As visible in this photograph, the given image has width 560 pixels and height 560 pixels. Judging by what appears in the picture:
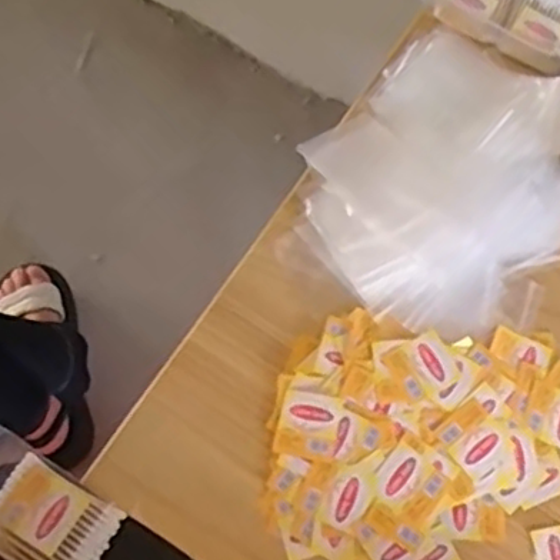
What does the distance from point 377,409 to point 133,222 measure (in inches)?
27.54

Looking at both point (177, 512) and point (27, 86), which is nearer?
point (177, 512)

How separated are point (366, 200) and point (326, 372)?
0.416 ft

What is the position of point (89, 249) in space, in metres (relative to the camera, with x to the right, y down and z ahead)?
(-0.259, -0.042, 1.131)

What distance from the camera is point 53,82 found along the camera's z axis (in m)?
1.170

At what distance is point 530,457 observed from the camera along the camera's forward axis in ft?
1.741

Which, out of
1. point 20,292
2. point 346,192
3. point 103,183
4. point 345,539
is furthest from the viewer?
point 103,183

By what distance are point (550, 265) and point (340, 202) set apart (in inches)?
6.19

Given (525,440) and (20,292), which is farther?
(20,292)

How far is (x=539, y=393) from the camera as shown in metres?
0.547

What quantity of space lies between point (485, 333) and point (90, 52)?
2.715ft

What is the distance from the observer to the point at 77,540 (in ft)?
1.655

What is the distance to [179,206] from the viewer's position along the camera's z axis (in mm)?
1168

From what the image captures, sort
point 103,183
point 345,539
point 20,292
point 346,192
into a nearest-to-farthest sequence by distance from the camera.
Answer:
point 345,539, point 346,192, point 20,292, point 103,183

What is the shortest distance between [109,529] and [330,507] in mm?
137

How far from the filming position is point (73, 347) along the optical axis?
0.788 metres

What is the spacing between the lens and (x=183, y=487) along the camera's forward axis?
528mm

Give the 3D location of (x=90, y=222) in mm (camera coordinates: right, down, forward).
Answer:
(-260, -80, 1143)

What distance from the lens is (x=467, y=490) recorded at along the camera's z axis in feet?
1.709

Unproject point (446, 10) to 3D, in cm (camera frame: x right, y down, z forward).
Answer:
(13.4, -21.7, 65.4)

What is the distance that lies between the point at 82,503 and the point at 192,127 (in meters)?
0.756

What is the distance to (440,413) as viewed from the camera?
537 mm

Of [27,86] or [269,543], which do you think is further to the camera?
[27,86]
